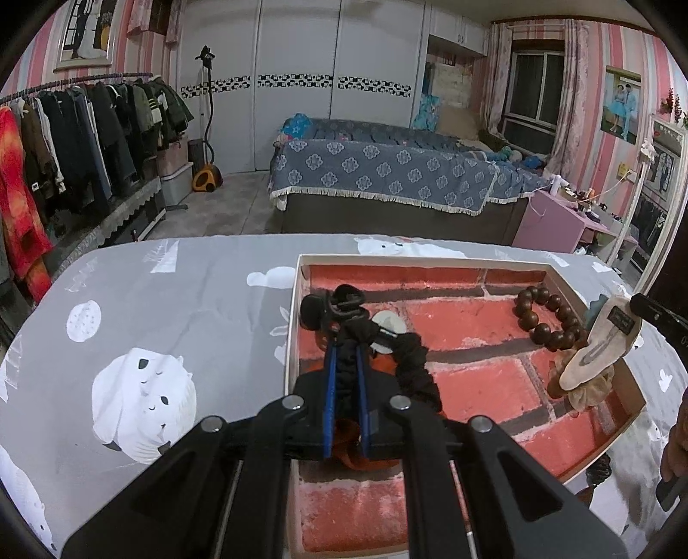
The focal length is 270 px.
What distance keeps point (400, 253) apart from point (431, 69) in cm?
358.4

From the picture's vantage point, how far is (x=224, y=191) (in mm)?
2461

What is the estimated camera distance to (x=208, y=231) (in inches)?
71.06

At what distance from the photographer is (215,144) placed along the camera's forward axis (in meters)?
2.638

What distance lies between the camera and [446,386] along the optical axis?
180 millimetres

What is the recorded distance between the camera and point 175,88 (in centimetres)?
203.7

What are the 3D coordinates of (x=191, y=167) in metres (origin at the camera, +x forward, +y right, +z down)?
(2.370, -1.678, -1.259)

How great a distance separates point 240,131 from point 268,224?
1.665 metres

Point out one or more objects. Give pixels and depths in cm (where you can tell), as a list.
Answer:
- dark wooden bead bracelet [546,318]
- frilly beige scrunchie [589,394]
- brick-lined box [297,310]
- beige hair clip [602,348]
- black braided scrunchie [413,361]: 12.0 cm

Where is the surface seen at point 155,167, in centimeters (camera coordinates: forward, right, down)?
(179.9, -173.8, -105.8)

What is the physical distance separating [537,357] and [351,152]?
1.224 meters

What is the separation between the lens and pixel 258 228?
1.879 meters

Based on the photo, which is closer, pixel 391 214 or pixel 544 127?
pixel 391 214

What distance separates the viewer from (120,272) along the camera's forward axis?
0.242 meters

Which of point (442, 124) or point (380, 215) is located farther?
point (442, 124)

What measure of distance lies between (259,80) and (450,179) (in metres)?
2.529

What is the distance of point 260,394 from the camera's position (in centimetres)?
16.7
